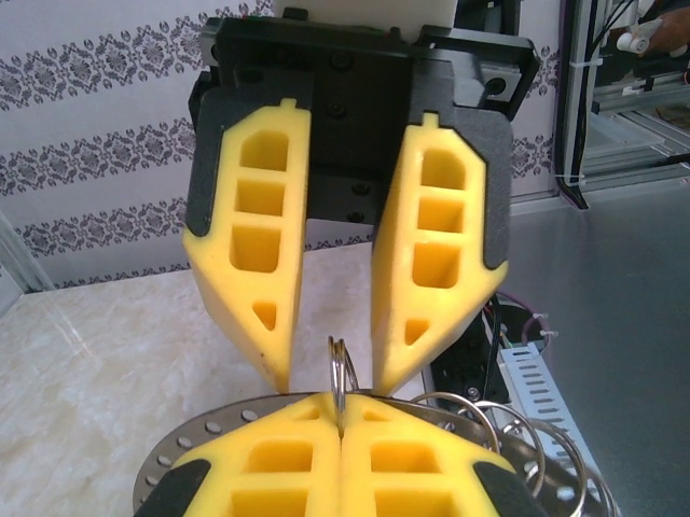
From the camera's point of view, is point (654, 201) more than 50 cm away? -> Yes
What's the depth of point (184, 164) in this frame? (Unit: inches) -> 28.4 in
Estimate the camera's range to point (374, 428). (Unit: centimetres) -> 7.5 cm
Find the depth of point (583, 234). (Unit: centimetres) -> 61.5 cm
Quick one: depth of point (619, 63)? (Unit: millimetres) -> 1029 mm
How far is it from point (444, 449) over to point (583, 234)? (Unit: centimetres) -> 64.9 cm
